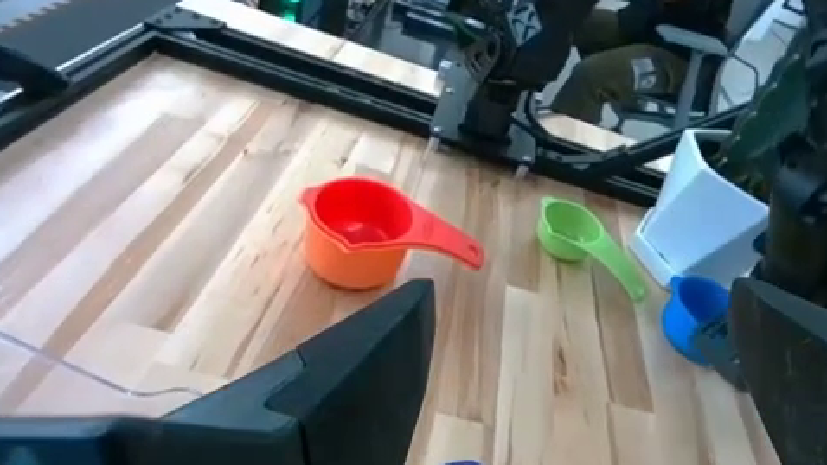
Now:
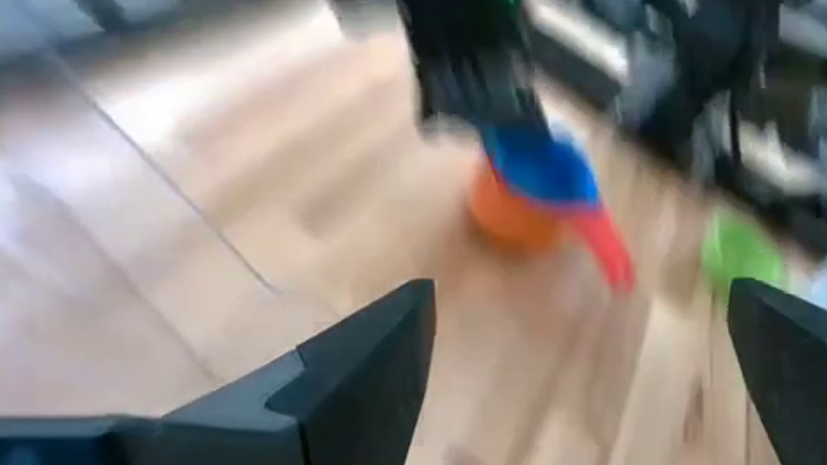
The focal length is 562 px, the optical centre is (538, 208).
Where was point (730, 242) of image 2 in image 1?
[562, 217]
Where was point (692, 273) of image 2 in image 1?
[536, 255]
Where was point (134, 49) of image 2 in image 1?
out of view
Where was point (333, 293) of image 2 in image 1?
[201, 377]
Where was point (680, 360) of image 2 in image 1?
[539, 332]
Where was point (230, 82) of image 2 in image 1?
[32, 210]
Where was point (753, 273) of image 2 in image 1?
[585, 240]
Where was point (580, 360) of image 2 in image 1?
[450, 360]
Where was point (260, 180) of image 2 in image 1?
[95, 297]
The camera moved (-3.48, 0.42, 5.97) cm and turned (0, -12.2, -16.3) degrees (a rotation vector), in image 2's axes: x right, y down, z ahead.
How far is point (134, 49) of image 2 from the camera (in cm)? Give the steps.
In image 1: out of view, so can't triangulate
Depth by eye ≈ 37.7 cm
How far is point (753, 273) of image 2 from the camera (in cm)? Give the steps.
In image 1: (585, 240)
Lens distortion: small
With the camera's turn undone = (585, 240) rotated by (0, 12.2, 16.3) degrees = (696, 271)
Shift in x = 696 - 753 = -57 px
Pixels from centre = 696 - 538 = 158 px
Depth = (focal length × move right - pixels from centre × move ahead) / shift = (562 × (-3.48) - 158 × 5.97) / (-57) = (-1955.76 - 943.26) / (-57) = -2899.02 / (-57) = 50.9 cm
